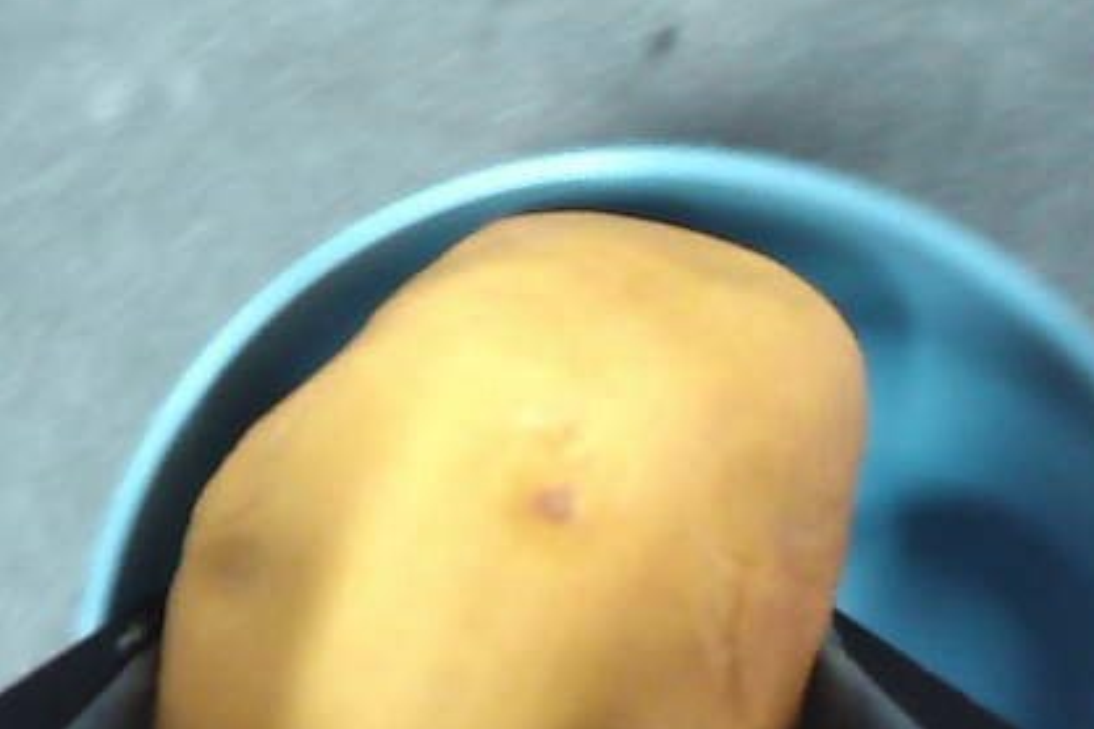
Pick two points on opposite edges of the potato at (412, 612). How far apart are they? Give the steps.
Physical size ≈ 5.6 cm
Endpoints: (181, 561), (798, 698)
Size in pixels = √((798 − 181)² + (698 − 561)²) = 632 px
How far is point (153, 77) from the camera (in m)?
0.189
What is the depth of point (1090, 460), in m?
0.127
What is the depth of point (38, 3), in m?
0.191
